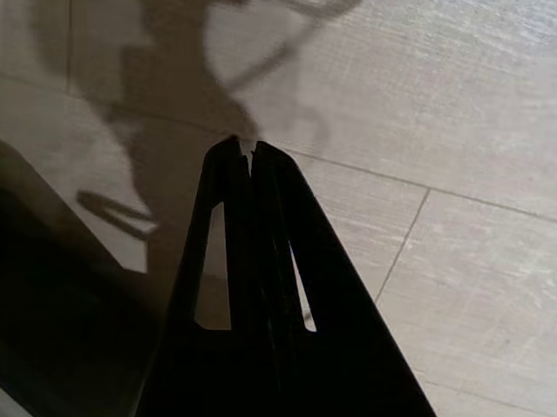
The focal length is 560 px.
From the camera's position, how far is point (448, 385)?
54.8 centimetres

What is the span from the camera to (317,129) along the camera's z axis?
16.30 inches

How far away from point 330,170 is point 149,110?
0.477 feet

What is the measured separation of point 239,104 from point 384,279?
19.4 cm

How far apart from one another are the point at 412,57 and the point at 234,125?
13.4cm

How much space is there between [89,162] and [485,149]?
0.304 metres

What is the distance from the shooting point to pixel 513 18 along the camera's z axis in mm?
356

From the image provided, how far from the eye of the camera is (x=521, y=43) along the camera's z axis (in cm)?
36.4

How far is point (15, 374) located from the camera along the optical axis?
32.7 centimetres

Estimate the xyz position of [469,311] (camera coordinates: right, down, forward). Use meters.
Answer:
(0.155, 0.084, 0.495)

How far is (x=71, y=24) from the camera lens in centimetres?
38.7

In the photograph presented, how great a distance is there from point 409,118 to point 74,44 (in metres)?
0.247

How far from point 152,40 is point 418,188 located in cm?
22.4

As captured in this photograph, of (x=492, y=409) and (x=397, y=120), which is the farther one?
(x=492, y=409)

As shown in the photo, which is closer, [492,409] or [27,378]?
[27,378]

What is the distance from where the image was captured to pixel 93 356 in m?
0.441

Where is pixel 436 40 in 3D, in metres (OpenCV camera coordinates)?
(0.099, -0.108, 0.368)

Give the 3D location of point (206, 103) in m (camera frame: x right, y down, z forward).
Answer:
(-0.054, -0.079, 0.411)

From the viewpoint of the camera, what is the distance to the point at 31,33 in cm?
39.3

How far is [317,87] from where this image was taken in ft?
1.298

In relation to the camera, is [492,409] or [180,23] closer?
[180,23]
